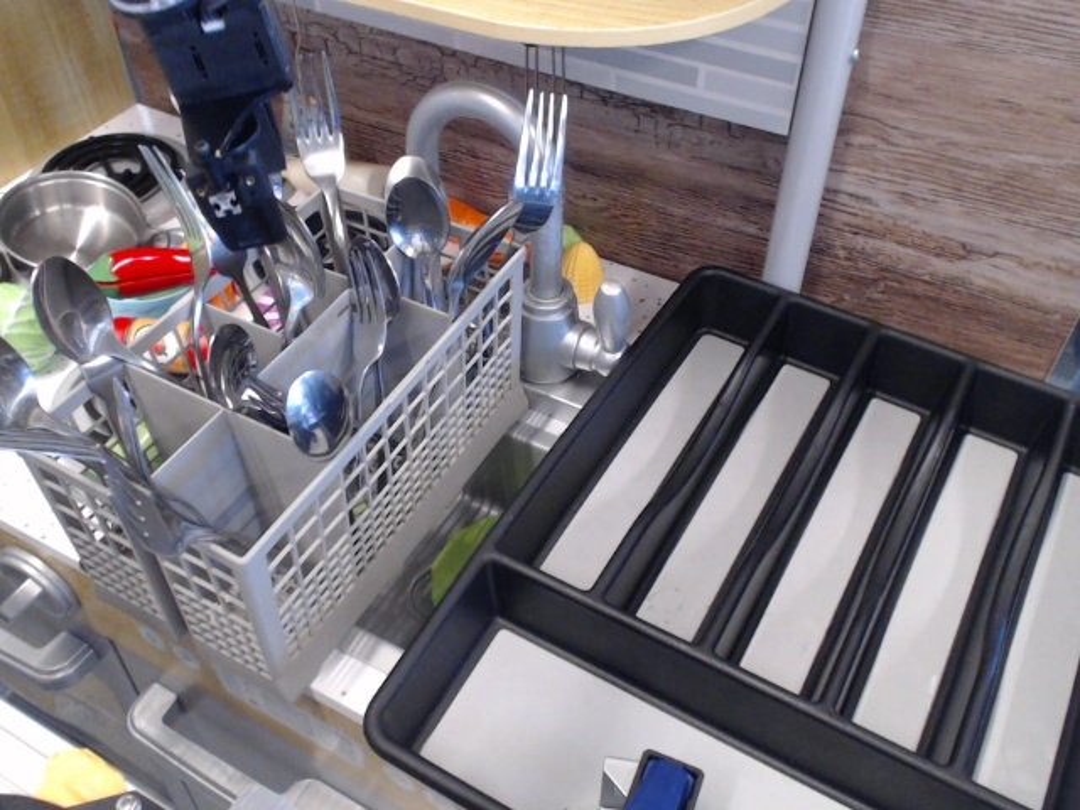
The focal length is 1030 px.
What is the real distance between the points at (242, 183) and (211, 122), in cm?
2.6
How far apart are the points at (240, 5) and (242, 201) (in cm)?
7.6
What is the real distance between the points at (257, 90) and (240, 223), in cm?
5.8
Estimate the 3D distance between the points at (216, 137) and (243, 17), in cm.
4.6
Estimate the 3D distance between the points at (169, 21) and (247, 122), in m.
0.085
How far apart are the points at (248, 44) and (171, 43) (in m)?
0.029
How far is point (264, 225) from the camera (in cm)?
44.5
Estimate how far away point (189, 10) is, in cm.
38.6
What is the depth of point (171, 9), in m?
0.378
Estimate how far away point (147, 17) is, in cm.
38.0
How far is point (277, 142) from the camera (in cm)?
48.2
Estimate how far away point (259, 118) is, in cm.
47.1
